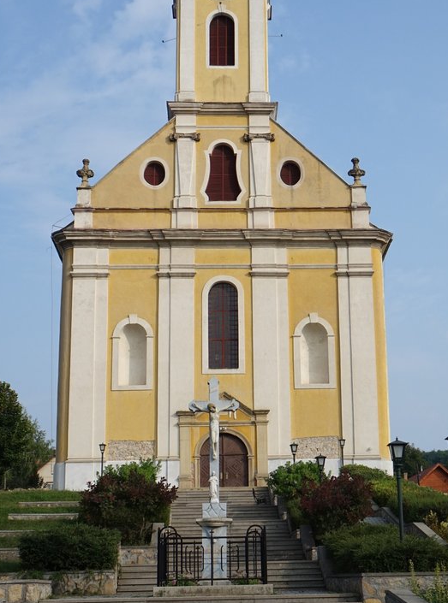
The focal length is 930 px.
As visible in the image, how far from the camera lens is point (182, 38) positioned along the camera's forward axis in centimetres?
3573

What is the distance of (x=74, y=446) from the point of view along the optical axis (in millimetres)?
31310

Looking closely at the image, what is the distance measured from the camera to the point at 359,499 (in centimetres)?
1974

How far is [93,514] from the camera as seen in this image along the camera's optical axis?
21.0 metres

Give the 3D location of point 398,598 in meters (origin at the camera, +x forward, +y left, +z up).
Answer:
(12.80, -2.43, -4.13)

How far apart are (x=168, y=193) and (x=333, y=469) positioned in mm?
11542

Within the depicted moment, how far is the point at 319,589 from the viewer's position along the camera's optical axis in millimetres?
17315

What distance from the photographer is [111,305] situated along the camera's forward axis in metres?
32.9

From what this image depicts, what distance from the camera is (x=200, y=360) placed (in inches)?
1276

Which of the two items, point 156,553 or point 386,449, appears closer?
point 156,553

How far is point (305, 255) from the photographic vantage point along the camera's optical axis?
33.5 metres

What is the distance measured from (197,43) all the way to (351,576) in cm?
2488

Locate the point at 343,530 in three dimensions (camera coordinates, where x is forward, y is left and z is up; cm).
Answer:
(1804, -234, -448)

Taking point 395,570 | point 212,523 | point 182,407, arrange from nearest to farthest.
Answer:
point 395,570
point 212,523
point 182,407

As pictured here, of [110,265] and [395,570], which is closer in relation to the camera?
[395,570]

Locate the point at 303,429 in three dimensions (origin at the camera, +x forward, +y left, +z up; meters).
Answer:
(31.93, -2.75, -4.43)

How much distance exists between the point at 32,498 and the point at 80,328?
20.1 ft

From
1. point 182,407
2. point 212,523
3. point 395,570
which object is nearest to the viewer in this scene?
point 395,570

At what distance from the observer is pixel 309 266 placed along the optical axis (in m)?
33.4

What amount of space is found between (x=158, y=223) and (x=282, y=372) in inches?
276

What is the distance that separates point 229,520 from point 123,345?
48.4 ft

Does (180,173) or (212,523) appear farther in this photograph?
(180,173)

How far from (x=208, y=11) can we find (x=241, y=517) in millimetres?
20402
